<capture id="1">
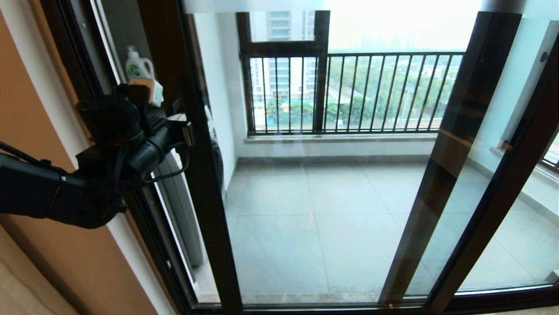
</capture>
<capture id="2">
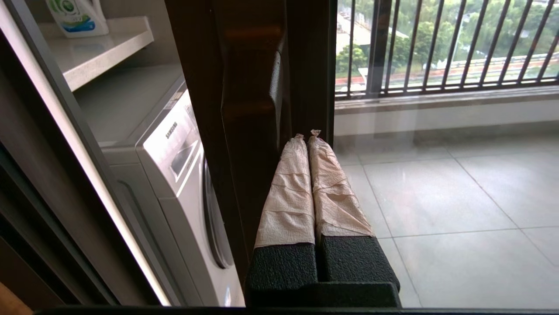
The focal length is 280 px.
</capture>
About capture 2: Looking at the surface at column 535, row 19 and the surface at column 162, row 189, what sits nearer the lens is the surface at column 162, row 189.
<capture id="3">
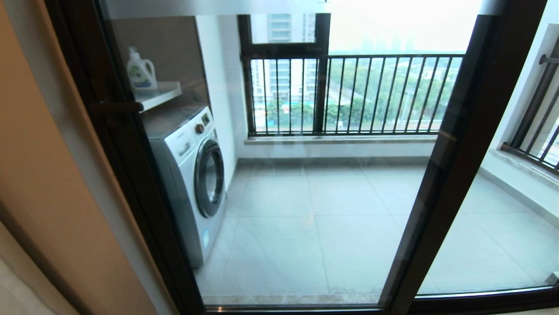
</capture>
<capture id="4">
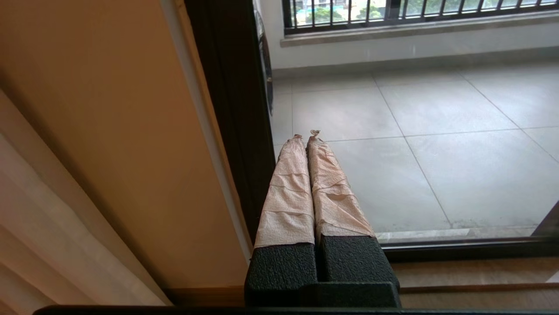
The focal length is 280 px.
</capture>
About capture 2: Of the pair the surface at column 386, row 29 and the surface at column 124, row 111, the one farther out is the surface at column 386, row 29.
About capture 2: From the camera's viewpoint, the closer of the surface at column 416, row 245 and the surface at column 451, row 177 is the surface at column 416, row 245.
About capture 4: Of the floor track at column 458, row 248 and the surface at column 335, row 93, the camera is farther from the surface at column 335, row 93.
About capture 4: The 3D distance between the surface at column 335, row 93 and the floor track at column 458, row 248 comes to 128 centimetres.
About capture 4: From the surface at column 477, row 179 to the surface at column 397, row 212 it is 43 centimetres.
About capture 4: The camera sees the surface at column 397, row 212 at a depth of 117 centimetres.
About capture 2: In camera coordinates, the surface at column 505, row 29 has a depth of 176 centimetres.
